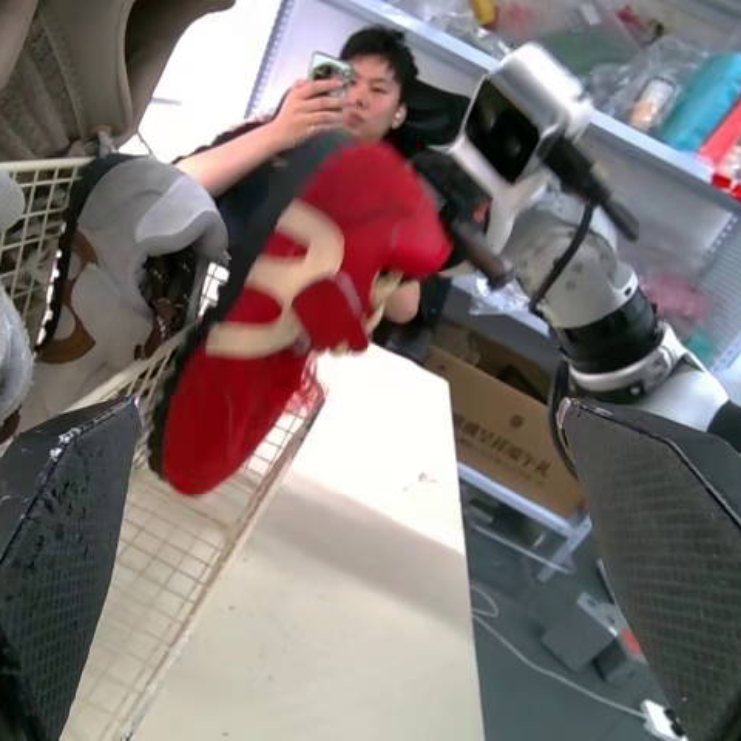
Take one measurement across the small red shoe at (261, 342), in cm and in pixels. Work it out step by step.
Real size: about 15.9 cm
Edges: (150, 464), (416, 176)
Apparent size = sqrt((416 - 150)^2 + (464 - 176)^2) = 392 px
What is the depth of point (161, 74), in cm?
28.7
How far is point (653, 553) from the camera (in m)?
0.08
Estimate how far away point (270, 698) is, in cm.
29.6
